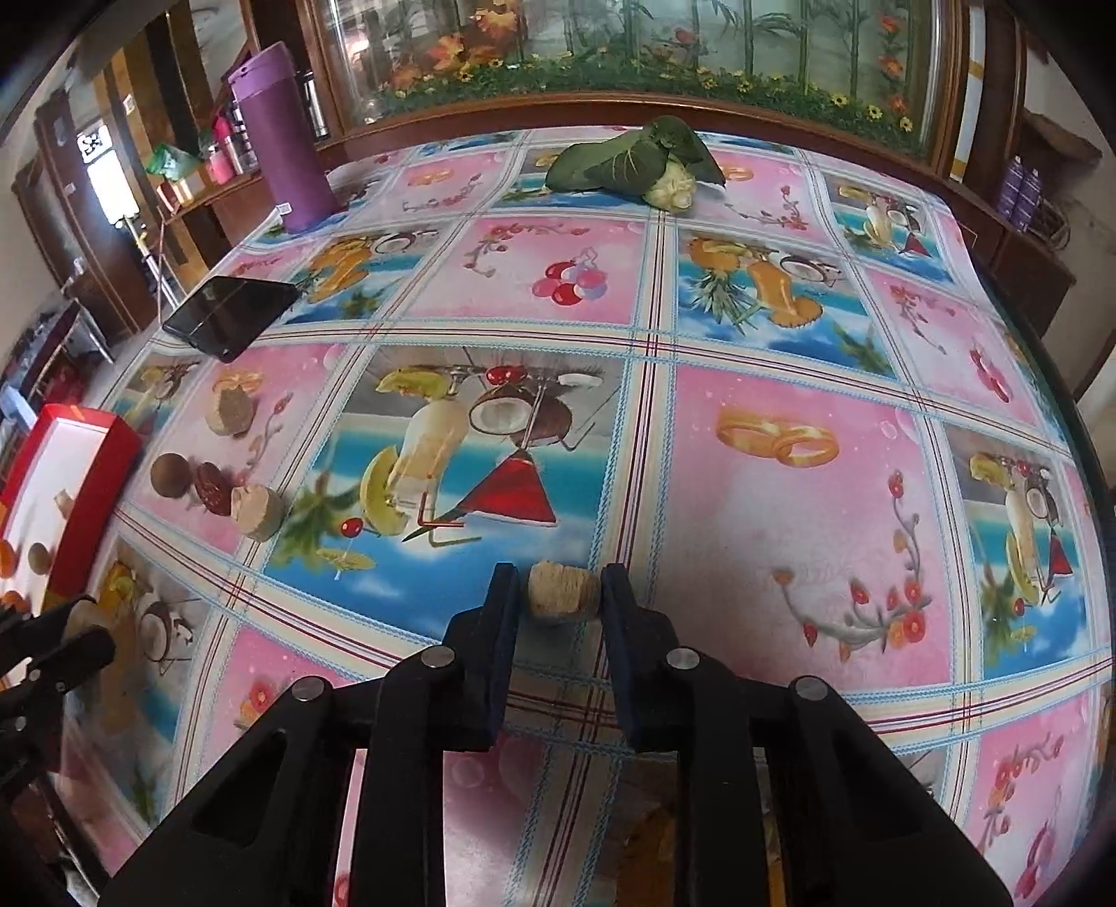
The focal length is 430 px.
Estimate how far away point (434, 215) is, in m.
0.30
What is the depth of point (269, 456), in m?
0.17
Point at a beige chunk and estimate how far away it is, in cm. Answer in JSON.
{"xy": [559, 593], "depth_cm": 11.0}
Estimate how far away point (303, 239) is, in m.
0.33
